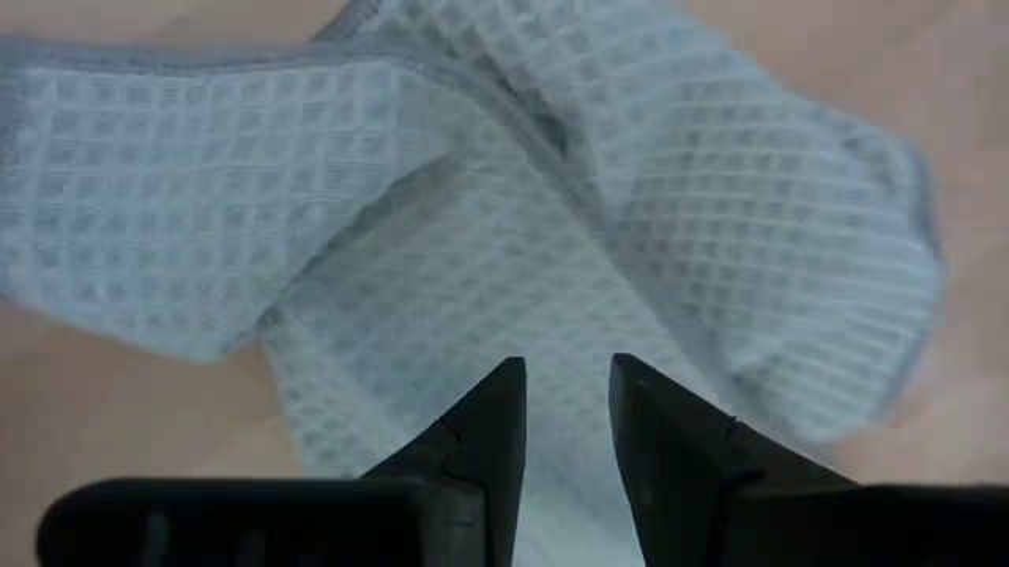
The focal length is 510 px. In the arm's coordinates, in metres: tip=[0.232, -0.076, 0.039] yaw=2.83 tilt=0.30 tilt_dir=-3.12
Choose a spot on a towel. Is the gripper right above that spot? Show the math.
Towel: at (473, 237)
Where the gripper would land: (513, 330)
Gap right in the picture: about -0.010 m
Gap up in the picture: about 0.026 m
Picture right, in the arm's axes = (cos(yaw), sin(yaw)) = (cos(2.83), sin(2.83)) = (-0.952, 0.307)
Picture up, in the arm's axes = (-sin(yaw), cos(yaw)) = (-0.307, -0.952)
Move = gap right * picture right + gap up * picture up = -0.010 * (-0.952, 0.307) + 0.026 * (-0.307, -0.952) = (0.002, -0.028) m
Target = tip + move = (0.232, -0.076) + (0.002, -0.028) = (0.234, -0.104) m
Length of the move = sqrt(0.002^2 + (-0.028)^2) = 0.028 m
Lined up (within 0.02 m)? 0.028 >= 0.02, so no
